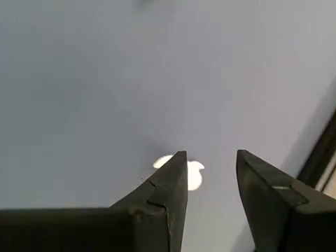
**Point (78,98) and the white ghost at (194,176): which is further from the camera? Format: JSON**
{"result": "white ghost at (194,176)"}

**What is the depth value of point (252,56) (cm)? Format: JSON**
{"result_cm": 15.0}

**Need the farther of point (295,31) and point (138,160) from the camera. Format: JSON**
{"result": "point (295,31)"}

**What is the depth value of point (47,154) (cm)? Format: JSON**
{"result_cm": 11.3}

**Work out how far point (171,141) is from the camera's viewpoint. Give it in cm. Format: JSON**
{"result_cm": 13.7}

**distance camera point (234,103)
Give it in cm. Format: JSON**
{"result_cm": 15.1}

**So how far is point (78,98) from the white ghost at (194,176) (cm)? Format: JSON**
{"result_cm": 8.4}

